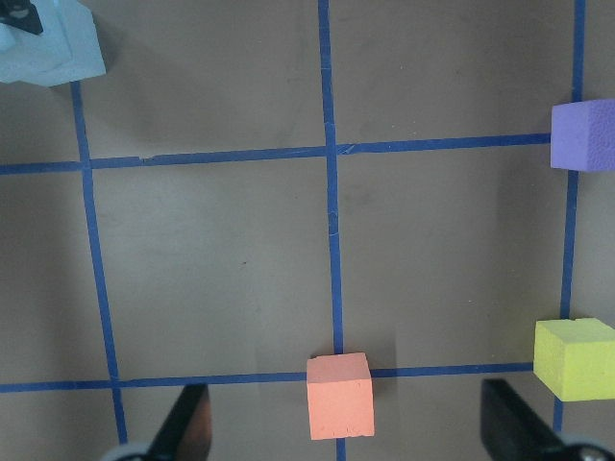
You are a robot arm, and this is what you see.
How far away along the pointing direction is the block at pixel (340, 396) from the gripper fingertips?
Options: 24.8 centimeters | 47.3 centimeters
24.8 centimeters
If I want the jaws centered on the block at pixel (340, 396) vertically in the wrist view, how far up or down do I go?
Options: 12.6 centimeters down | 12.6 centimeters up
12.6 centimeters down
